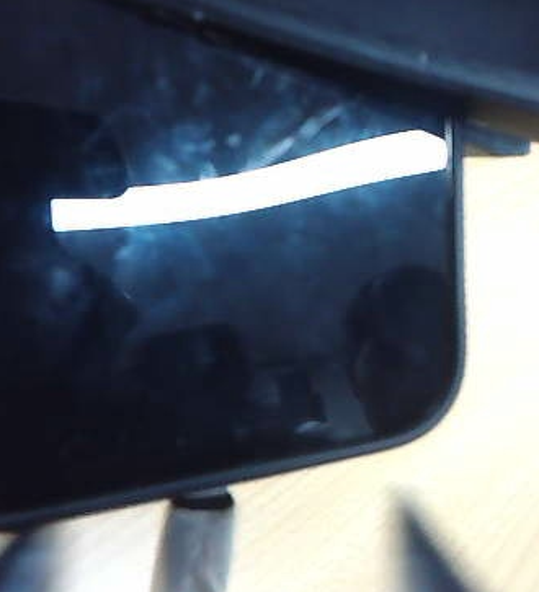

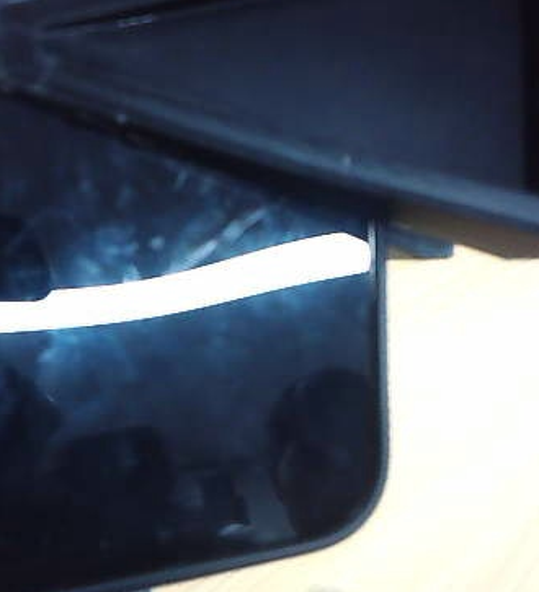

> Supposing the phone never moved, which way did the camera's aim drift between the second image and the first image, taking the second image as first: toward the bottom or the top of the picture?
The bottom
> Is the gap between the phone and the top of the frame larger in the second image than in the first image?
Yes
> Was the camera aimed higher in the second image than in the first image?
Yes
